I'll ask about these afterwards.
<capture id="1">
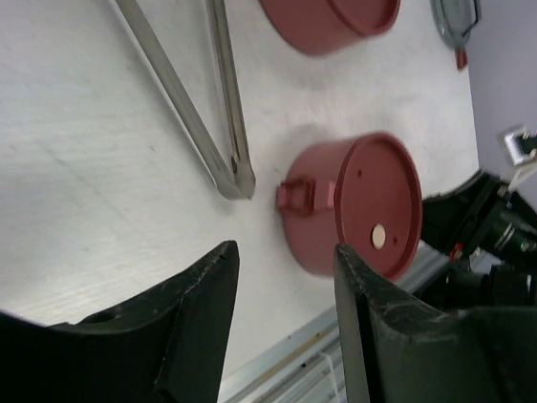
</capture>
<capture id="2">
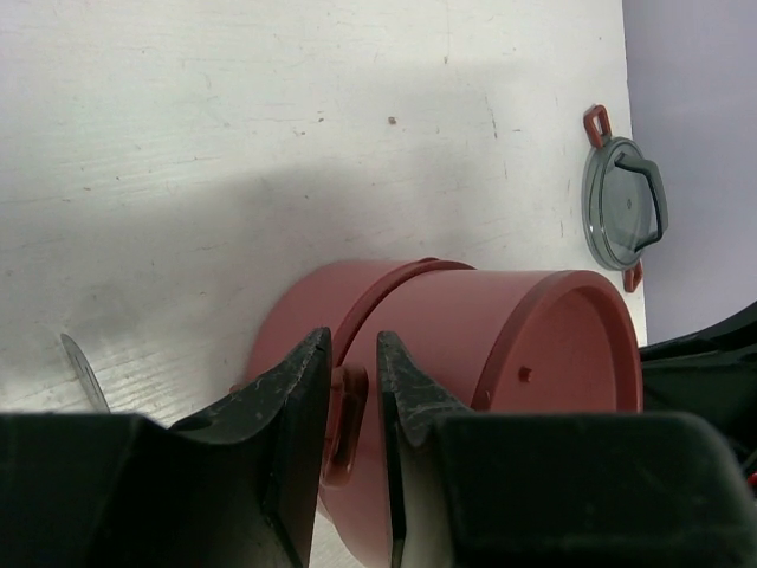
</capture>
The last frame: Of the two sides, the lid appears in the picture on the right.
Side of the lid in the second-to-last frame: right.
